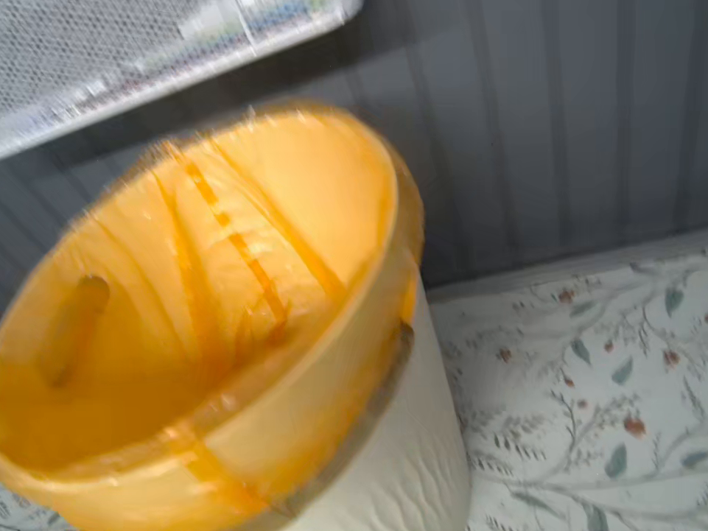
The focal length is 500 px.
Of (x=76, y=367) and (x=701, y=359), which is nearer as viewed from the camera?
(x=76, y=367)

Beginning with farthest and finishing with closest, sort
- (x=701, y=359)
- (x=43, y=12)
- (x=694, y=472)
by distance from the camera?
(x=701, y=359), (x=694, y=472), (x=43, y=12)

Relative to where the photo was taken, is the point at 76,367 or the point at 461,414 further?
the point at 461,414

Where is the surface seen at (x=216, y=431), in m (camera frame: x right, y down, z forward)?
(-0.053, 0.059, 0.186)

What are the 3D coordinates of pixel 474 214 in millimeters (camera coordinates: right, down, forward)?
(131, -52, 558)

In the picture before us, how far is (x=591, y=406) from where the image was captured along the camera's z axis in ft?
1.473

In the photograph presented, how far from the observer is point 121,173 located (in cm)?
54.1

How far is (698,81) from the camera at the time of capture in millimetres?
450

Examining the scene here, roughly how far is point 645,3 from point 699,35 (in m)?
0.058

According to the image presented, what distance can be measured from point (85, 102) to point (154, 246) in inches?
4.30

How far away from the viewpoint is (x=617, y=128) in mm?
483

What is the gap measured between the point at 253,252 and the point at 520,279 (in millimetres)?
311

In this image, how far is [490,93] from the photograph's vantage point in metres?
0.464

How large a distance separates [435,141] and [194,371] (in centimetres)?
30.9

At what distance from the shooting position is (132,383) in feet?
1.229

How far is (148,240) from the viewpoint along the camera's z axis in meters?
0.390

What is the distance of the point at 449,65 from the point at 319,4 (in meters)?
0.176

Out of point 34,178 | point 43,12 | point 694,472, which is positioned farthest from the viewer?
point 34,178

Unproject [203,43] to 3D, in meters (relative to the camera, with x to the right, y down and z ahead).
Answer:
(-0.103, -0.141, 0.335)

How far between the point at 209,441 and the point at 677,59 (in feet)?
1.552

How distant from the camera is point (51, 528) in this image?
0.561 metres

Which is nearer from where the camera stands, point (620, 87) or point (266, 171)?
point (266, 171)

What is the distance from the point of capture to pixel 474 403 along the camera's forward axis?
0.489 meters
